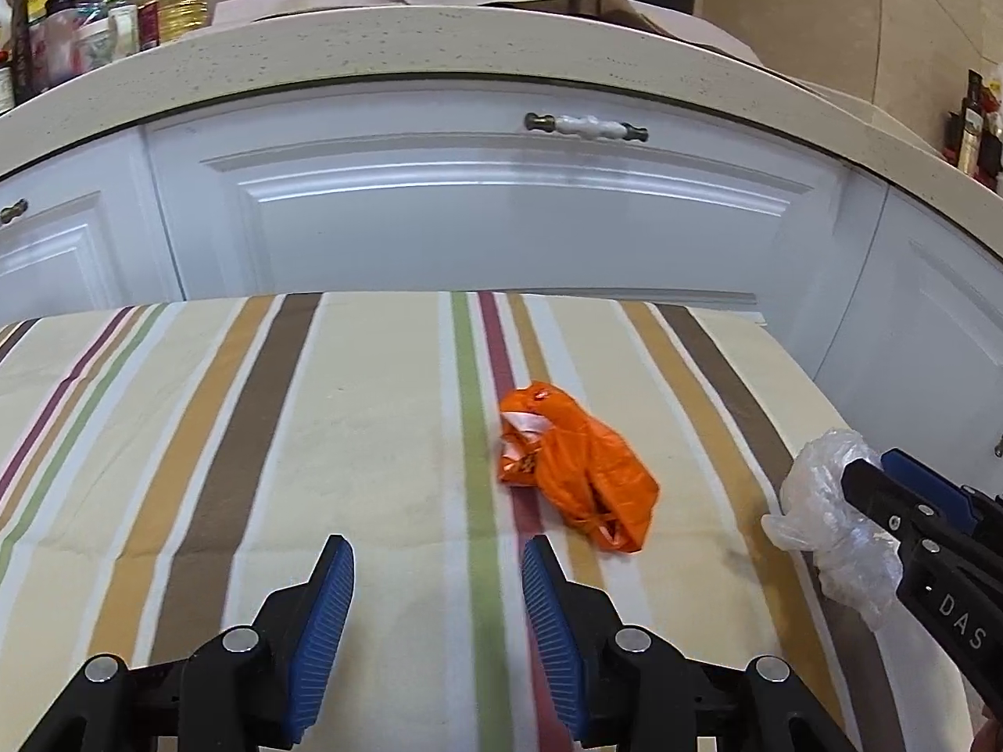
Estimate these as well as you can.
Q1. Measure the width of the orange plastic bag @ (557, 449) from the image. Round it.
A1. 4 centimetres

